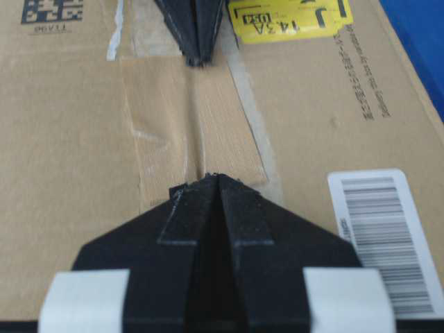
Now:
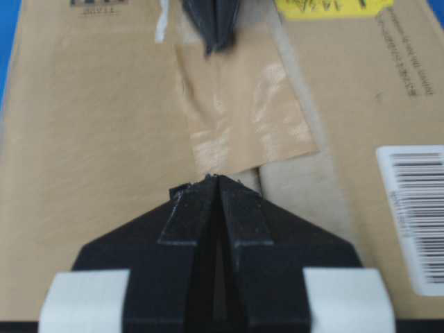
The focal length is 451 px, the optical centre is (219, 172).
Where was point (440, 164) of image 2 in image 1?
[394, 188]
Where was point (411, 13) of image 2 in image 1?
[371, 32]
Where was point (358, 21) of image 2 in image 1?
[316, 41]
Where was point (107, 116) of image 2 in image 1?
[52, 139]
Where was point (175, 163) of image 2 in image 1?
[119, 190]
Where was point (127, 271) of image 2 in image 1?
on the gripper
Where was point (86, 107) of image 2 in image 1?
[30, 130]
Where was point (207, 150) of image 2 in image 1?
[152, 176]
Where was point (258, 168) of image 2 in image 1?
hidden
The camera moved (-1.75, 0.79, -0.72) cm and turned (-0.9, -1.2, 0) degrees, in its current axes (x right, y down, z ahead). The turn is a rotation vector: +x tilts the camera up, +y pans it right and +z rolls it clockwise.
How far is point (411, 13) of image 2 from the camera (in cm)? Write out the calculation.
In image 1: (371, 32)
Lens distortion: small
Corrected for the turn = (371, 32) rotated by (0.9, 1.2, 0) degrees = (382, 23)
Parallax in x = 382 - 411 = -29 px
Pixels from centre = 382 - 219 = 163 px
Depth = (focal length * move right - pixels from centre * move ahead) / parallax = (451 * (-1.75) - 163 * (-0.72)) / (-29) = (-789.25 - (-117.36)) / (-29) = -671.89 / (-29) = 23.2 cm
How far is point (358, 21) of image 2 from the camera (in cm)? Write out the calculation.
In image 1: (316, 41)
Lens distortion: small
Corrected for the turn = (316, 41) rotated by (0.9, 1.2, 0) degrees = (326, 33)
Parallax in x = 326 - 358 = -32 px
Pixels from centre = 326 - 219 = 107 px
Depth = (focal length * move right - pixels from centre * move ahead) / parallax = (451 * (-1.75) - 107 * (-0.72)) / (-32) = (-789.25 - (-77.04)) / (-32) = -712.21 / (-32) = 22.3 cm
